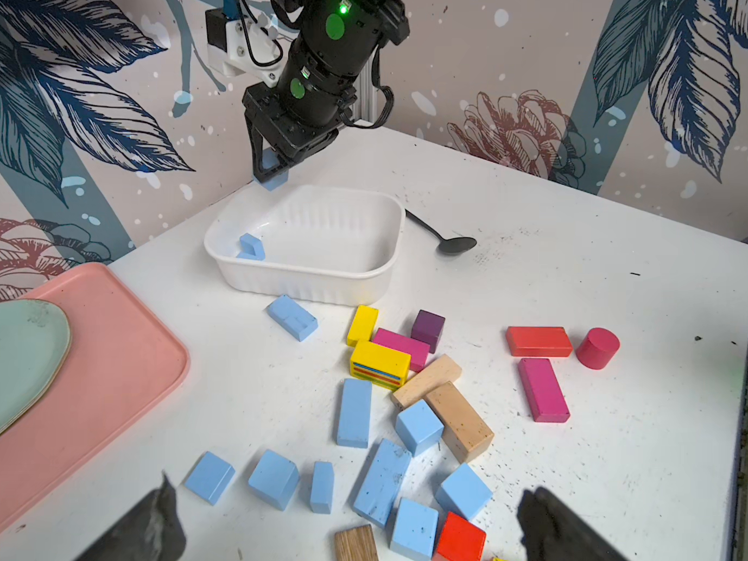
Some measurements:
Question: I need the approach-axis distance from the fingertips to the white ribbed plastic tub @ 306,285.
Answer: 336 mm.

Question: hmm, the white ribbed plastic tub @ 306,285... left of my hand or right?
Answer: Left.

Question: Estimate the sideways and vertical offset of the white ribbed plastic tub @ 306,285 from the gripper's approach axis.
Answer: 47 mm left, 101 mm down.

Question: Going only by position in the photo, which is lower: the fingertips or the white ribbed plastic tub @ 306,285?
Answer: The fingertips.

